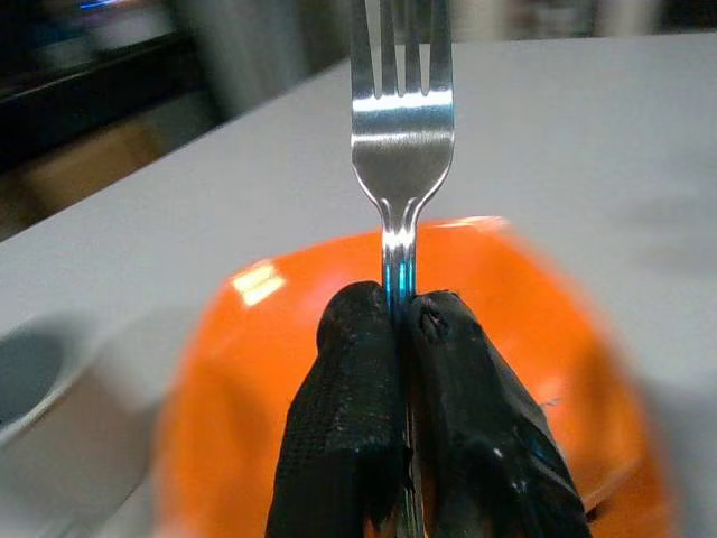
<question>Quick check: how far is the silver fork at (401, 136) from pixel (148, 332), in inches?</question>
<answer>around 11.4 in</answer>
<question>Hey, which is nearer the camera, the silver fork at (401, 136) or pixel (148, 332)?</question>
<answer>the silver fork at (401, 136)</answer>
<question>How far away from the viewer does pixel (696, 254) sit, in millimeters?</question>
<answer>around 293 mm</answer>
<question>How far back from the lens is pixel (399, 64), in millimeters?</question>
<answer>around 111 mm</answer>
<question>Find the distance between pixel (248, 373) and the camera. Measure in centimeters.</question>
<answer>around 23.2 cm</answer>
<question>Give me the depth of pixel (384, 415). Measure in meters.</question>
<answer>around 0.061 m</answer>
